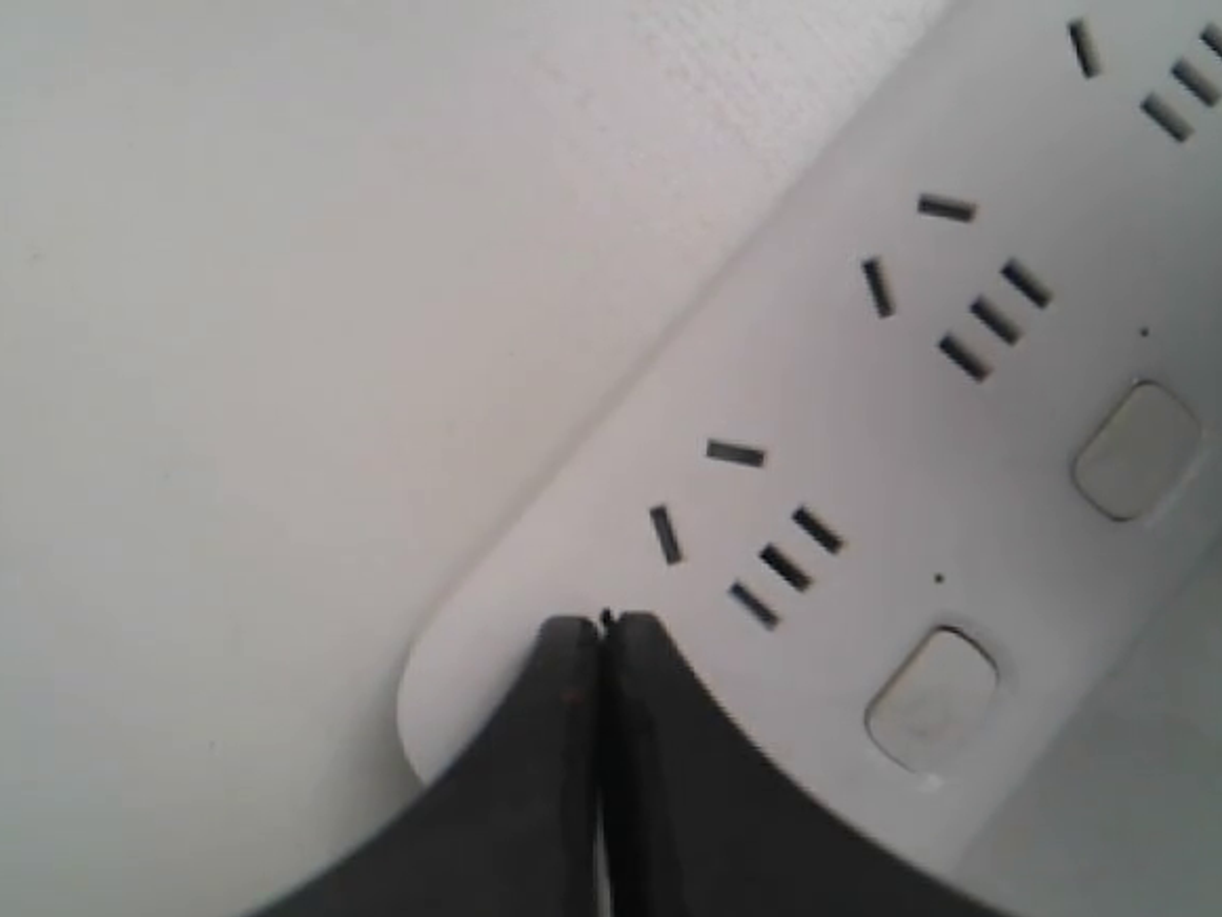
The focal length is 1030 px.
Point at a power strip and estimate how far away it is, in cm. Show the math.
Location: (932, 451)
Opposite edges: (716, 284), (1134, 633)
Size in the image = √((1134 − 716)² + (633 − 284)²) = 545 px
True size ≈ 6.9 cm
Distance from the camera = focal length × true size / size in the image = 1030 × 6.9 / 545 = 13.0 cm
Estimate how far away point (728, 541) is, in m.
0.125
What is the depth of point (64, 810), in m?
0.143
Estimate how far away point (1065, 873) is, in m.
0.145
